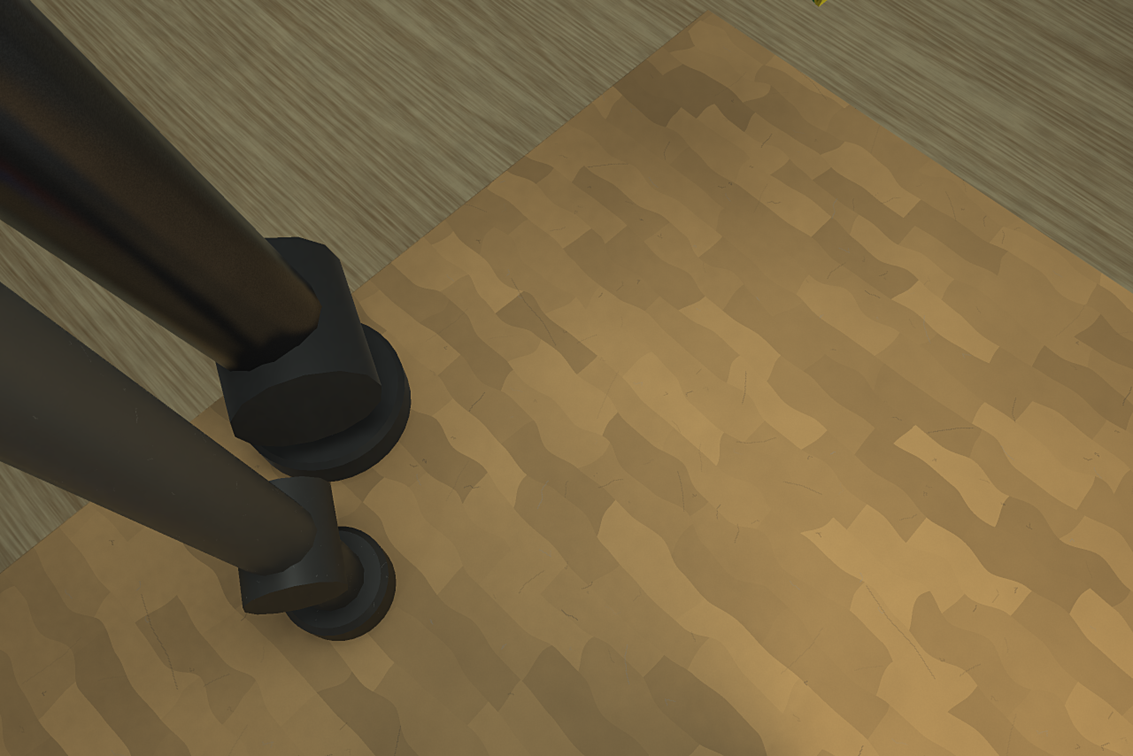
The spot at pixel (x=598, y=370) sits 61.3 centimeters from the camera.
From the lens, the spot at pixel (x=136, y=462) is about 26.2 centimeters away.
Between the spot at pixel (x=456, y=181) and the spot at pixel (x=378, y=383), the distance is 109.4 centimeters.
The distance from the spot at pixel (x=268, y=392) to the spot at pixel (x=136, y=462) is 19.0 centimeters.
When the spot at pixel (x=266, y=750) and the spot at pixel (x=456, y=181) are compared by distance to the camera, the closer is the spot at pixel (x=266, y=750).
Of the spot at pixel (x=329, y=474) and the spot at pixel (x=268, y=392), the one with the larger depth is the spot at pixel (x=329, y=474).
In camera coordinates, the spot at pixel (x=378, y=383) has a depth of 48.9 centimeters.
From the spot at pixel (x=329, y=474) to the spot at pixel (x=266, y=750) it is 17.3 centimeters.
